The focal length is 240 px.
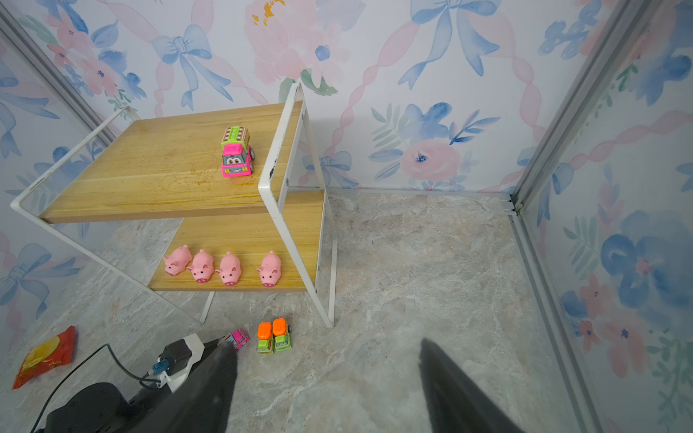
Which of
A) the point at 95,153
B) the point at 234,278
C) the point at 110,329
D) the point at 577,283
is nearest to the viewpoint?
the point at 234,278

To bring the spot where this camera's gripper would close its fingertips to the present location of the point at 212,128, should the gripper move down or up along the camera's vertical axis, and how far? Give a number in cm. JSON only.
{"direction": "up", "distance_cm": 16.6}

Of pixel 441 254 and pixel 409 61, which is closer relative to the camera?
pixel 409 61

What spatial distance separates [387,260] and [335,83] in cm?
38.9

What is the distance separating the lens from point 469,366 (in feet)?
1.351

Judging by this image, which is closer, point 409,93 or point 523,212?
point 409,93

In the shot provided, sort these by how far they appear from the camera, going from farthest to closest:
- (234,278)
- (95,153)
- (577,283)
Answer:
(95,153) > (577,283) > (234,278)

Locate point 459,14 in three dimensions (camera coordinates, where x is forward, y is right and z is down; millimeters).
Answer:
(415, 226, -322)

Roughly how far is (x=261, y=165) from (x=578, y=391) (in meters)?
0.578

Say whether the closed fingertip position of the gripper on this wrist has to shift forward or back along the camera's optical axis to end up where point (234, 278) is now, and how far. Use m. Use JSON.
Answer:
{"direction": "forward", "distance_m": 0.284}

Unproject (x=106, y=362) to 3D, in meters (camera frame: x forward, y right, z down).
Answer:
(0.507, -0.462, 0.289)

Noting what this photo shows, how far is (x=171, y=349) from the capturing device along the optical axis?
35.7 centimetres

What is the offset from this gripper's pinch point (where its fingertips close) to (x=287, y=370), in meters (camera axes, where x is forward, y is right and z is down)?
(0.358, -0.075, 0.220)

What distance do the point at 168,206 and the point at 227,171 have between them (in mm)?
71

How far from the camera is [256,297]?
55.0cm

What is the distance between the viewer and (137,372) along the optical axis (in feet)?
1.595

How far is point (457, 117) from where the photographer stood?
535 mm

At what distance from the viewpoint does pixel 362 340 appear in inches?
18.24

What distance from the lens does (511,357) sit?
0.411m

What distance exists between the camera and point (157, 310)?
56.4 centimetres

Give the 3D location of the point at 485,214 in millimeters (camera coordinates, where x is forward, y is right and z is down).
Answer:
(593, 384, -2)

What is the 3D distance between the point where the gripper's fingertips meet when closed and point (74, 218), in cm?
34.0

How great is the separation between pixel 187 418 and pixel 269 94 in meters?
0.623

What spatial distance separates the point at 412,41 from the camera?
45.6 cm

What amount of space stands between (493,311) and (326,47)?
22.95 inches

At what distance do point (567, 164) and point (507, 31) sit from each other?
0.912 feet

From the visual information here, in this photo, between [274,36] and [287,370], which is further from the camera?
[274,36]
